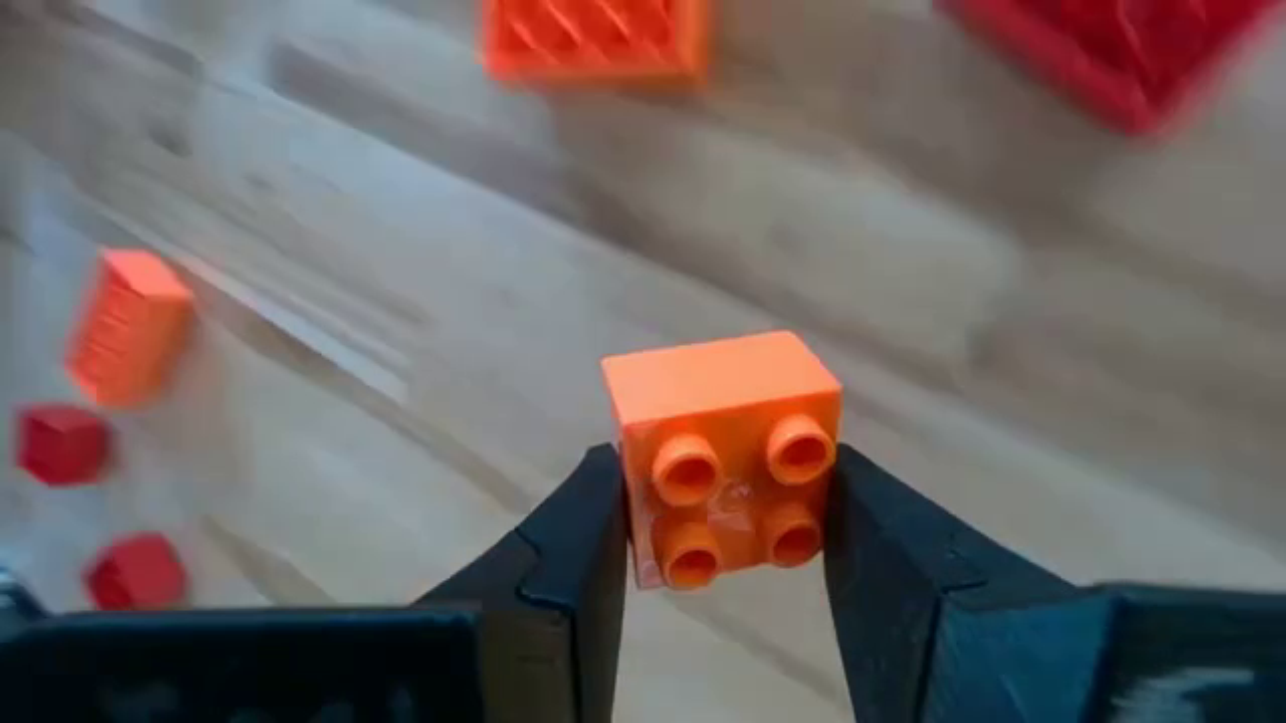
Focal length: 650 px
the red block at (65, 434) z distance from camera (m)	0.306
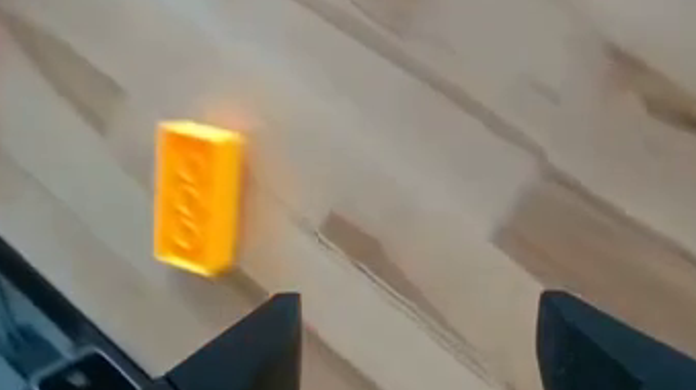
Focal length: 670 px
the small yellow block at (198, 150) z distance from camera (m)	0.295
